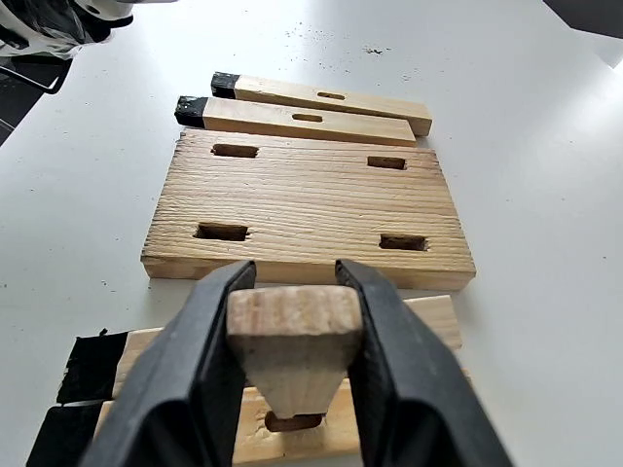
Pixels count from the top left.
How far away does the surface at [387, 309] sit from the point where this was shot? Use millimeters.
Around 66 mm.
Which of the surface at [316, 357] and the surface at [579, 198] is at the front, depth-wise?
The surface at [316, 357] is the nearer one.
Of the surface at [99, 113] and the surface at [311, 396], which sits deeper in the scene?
It would be the surface at [99, 113].
